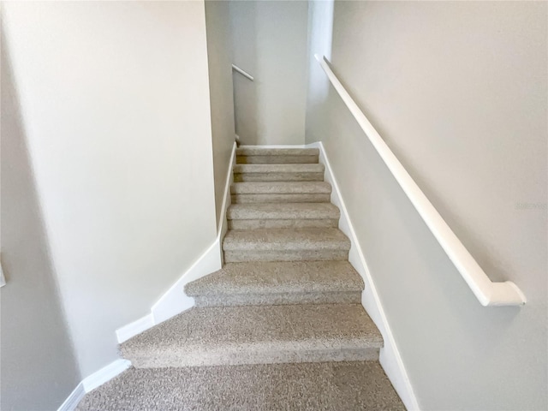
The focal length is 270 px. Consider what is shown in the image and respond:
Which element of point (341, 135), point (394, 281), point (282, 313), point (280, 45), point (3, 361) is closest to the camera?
point (3, 361)

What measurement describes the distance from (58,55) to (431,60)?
1282 mm

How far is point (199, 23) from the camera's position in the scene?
125cm

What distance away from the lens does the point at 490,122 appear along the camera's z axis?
0.68m

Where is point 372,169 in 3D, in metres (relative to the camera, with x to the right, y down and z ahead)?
(0.50, -0.18, 1.37)

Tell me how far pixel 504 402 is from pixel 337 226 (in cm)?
132

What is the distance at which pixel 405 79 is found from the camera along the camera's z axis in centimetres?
107

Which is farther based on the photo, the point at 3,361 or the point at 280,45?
the point at 280,45

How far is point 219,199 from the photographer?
5.52 ft

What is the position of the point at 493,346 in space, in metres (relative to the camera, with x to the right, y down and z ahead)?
(0.56, 0.36, 0.69)

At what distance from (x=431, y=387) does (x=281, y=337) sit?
1.99 feet

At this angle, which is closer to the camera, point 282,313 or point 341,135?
point 282,313

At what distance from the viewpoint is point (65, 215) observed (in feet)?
3.45

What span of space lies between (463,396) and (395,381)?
0.40 metres

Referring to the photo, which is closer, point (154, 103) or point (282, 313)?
point (154, 103)

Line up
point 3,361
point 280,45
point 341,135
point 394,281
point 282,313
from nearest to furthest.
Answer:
point 3,361 < point 394,281 < point 282,313 < point 341,135 < point 280,45

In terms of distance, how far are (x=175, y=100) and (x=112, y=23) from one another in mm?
341

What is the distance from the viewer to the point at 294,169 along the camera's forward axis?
2.32 meters

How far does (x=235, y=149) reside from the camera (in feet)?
8.22

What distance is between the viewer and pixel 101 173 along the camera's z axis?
1092 mm

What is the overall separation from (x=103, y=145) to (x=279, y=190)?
129 cm

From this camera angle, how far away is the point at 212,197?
1.47 m

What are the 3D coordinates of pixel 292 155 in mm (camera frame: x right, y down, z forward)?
(173, -471, 2547)
